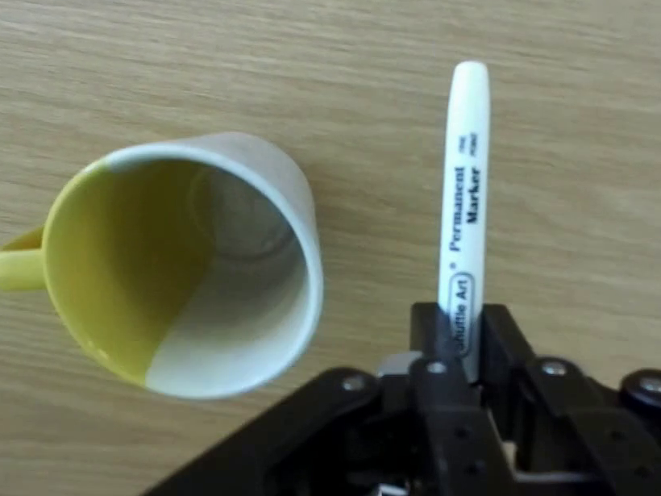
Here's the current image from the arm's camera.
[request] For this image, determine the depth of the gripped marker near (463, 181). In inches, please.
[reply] It's 6.2 inches away.
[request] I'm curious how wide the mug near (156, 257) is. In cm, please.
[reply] I'd say 10.4 centimeters.
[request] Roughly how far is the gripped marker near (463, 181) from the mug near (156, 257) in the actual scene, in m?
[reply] About 0.174 meters, straight-line.
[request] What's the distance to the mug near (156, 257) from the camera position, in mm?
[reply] I'd estimate 278 millimeters.
